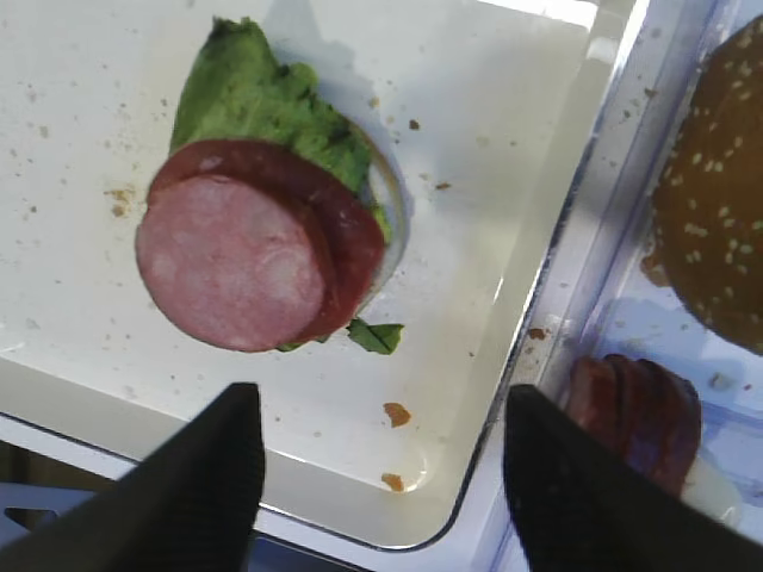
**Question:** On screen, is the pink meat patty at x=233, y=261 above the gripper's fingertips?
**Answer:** yes

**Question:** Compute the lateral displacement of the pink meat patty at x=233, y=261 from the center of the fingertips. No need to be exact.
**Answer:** left: 5 cm

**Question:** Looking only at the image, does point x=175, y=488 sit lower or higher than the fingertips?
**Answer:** lower

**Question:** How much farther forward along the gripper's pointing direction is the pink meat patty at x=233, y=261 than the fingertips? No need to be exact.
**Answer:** ~8 cm

